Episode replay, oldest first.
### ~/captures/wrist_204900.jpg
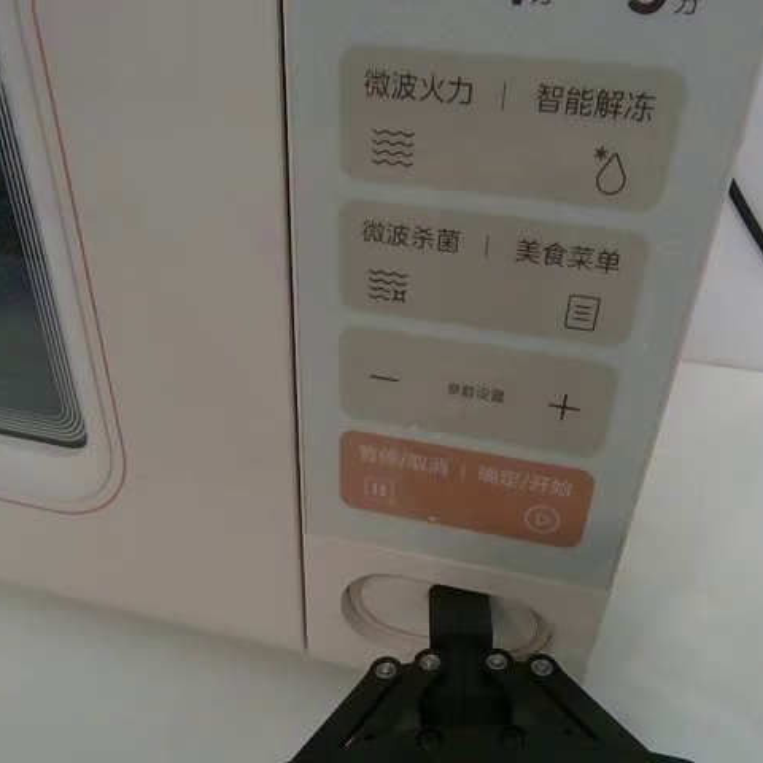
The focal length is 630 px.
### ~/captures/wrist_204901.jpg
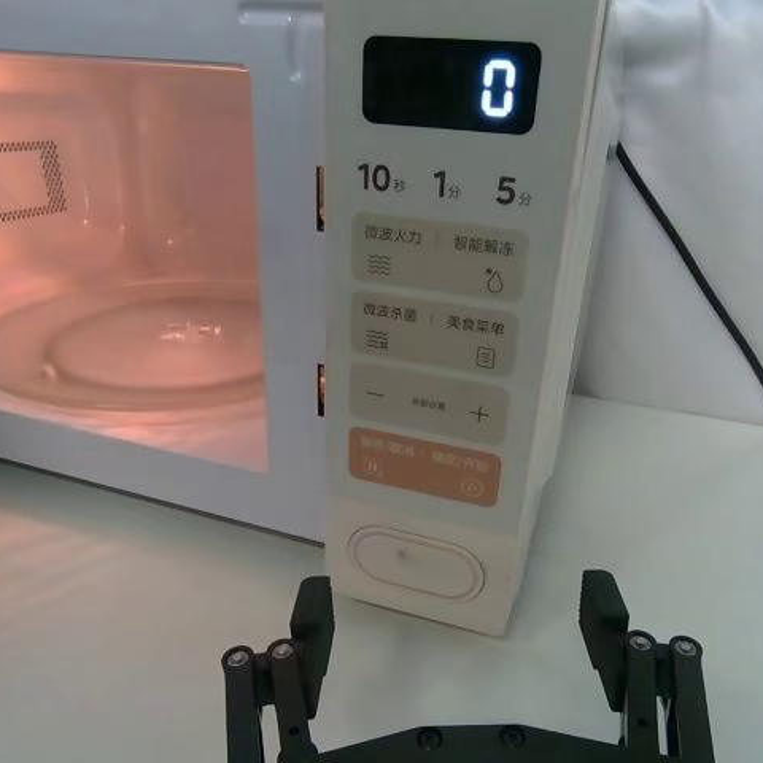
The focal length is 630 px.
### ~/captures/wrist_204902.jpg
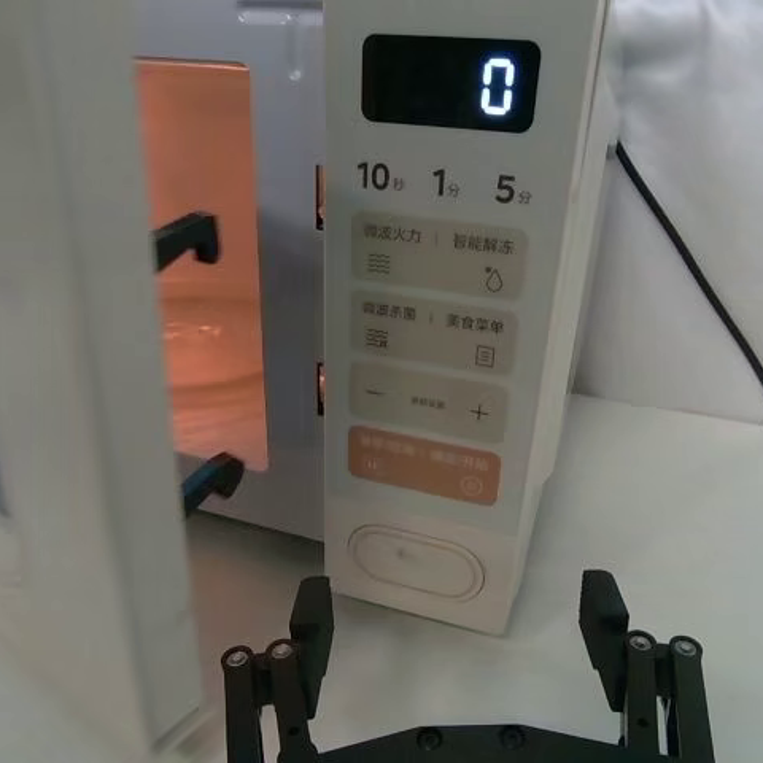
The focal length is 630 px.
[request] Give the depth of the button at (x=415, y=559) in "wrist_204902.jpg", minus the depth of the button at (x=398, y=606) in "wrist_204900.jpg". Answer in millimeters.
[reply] 81 millimeters.
